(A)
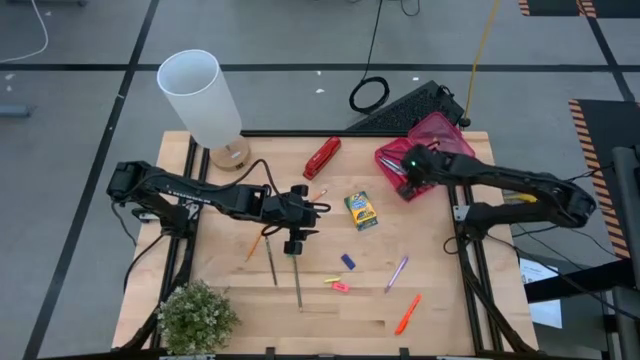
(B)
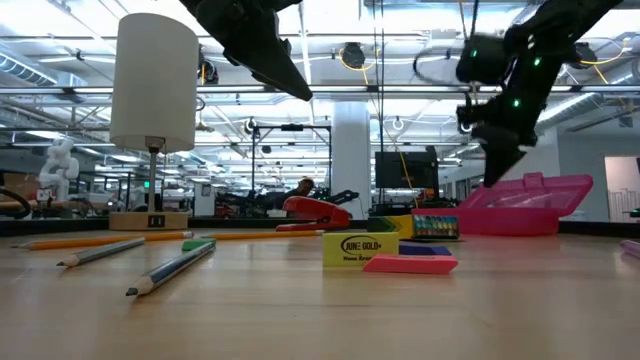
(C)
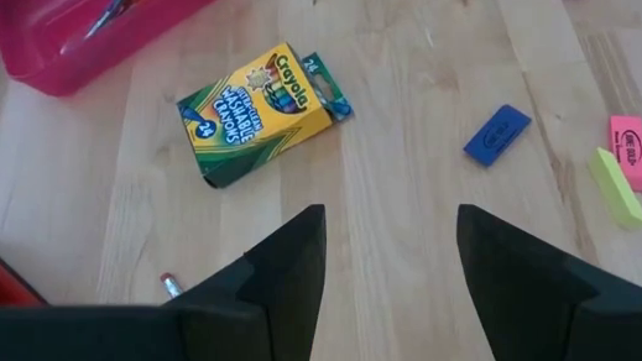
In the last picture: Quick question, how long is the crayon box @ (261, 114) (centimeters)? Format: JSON {"result_cm": 11.5}
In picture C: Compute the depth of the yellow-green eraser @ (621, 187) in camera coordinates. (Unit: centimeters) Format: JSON {"result_cm": 22.7}
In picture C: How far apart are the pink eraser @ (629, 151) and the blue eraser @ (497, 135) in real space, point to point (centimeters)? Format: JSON {"result_cm": 7.8}
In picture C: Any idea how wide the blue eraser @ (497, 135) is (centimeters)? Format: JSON {"result_cm": 2.1}
